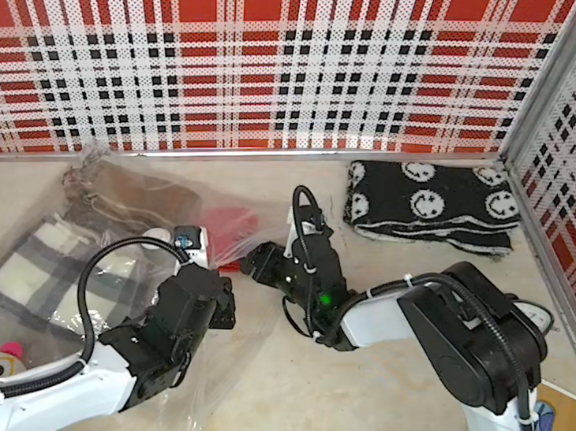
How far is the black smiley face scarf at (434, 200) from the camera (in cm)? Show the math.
Edges: (347, 187), (521, 214)
Real size ≈ 31.1 cm
Apparent size = sqrt((521 - 347)^2 + (214 - 187)^2) = 176 px
Focal length ≈ 580 px
Depth = focal length * real size / apparent size = 580 * 31.1 / 176 = 102.5 cm
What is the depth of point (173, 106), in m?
1.210
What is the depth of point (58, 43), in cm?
107.2
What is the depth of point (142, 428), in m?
0.869
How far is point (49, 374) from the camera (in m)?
0.527
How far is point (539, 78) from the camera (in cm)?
112.0
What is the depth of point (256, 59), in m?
1.115
